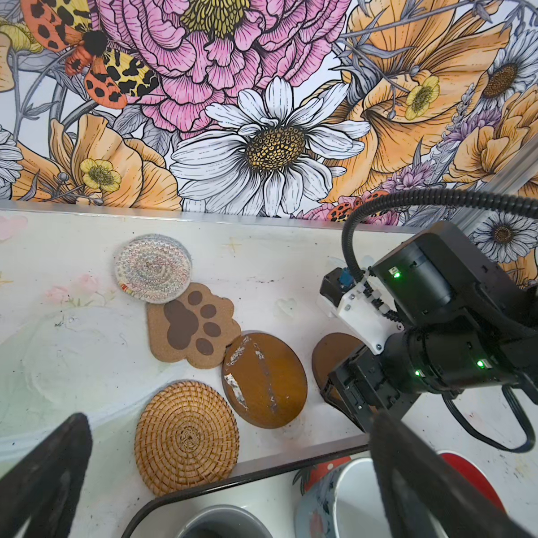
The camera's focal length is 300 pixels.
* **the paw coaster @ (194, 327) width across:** 117 mm
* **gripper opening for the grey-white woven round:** 104 mm
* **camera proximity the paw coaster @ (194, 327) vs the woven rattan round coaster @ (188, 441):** the woven rattan round coaster
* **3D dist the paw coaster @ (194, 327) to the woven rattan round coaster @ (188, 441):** 126 mm
